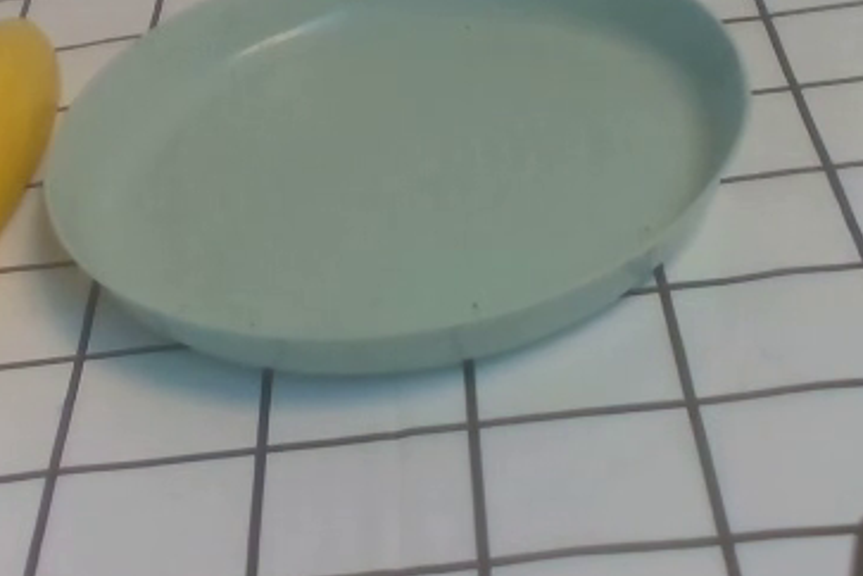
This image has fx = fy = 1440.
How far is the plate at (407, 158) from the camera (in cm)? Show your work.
Physical size ≈ 18.4 cm
Edges: (50, 208), (745, 109)
Apparent size = √((745 - 50)² + (208 - 109)²) = 702 px
Depth = focal length · physical size / apparent size = 1440 · 18.4 / 702 = 37.7 cm
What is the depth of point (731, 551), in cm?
28.6
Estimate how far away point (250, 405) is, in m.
0.336
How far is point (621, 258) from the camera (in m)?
0.334
